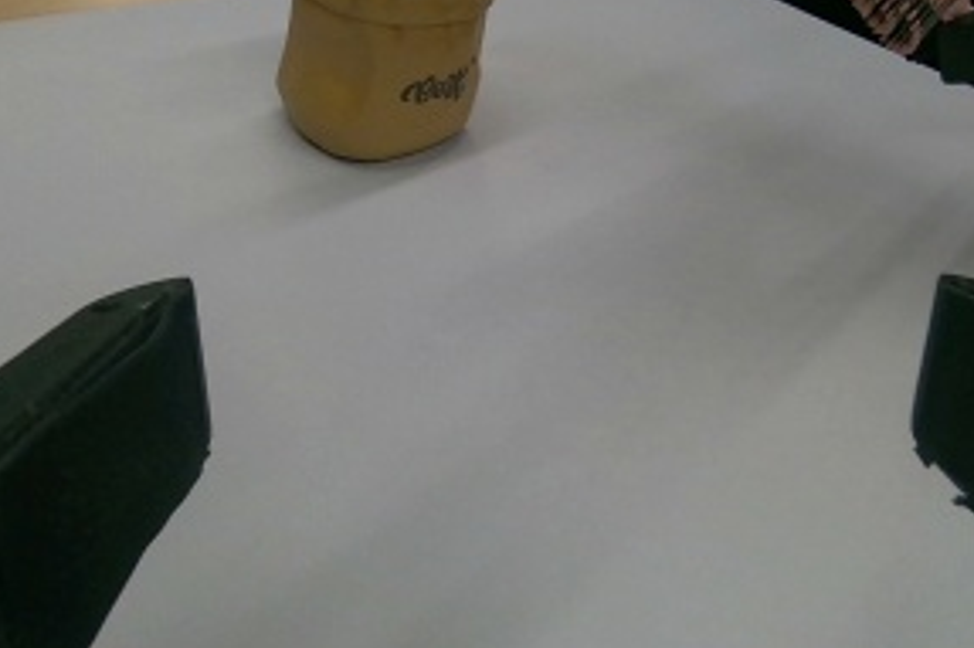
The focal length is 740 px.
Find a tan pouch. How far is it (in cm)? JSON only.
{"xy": [378, 72], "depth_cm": 27.5}
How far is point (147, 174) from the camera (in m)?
0.271
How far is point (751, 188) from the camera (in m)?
0.345
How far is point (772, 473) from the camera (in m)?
0.215
